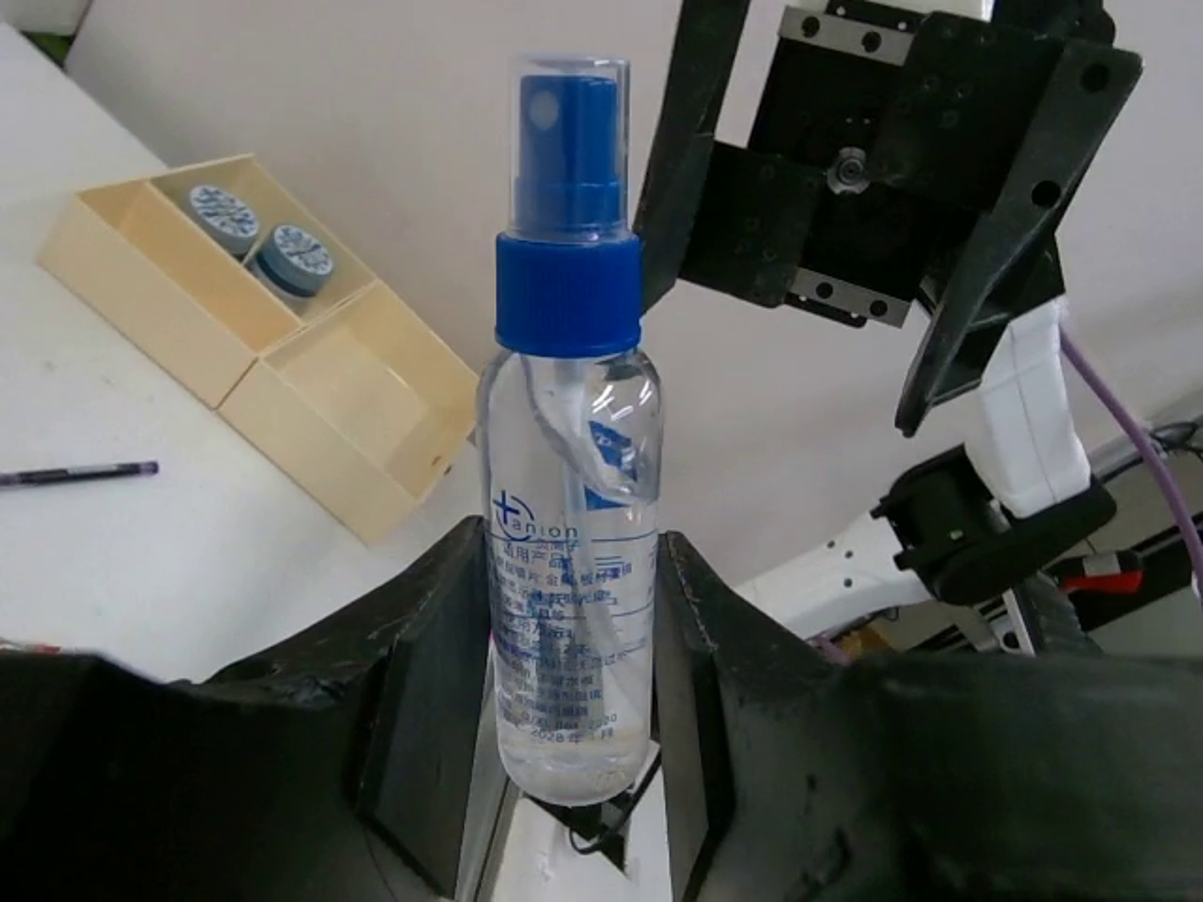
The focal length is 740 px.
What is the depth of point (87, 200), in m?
0.53
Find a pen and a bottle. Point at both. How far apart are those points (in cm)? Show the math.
Pen: at (109, 470), depth ≈ 48.9 cm
Bottle: at (570, 431), depth ≈ 11.2 cm
Gap across the image ≈ 32.5 cm
Depth gap = 48.9 − 11.2 = 37.7 cm
Distance = √(gap across the image² + depth gap²) = √(32.5² + 37.7²) = 49.8 cm
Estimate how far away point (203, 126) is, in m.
0.76
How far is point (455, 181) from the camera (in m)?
0.75
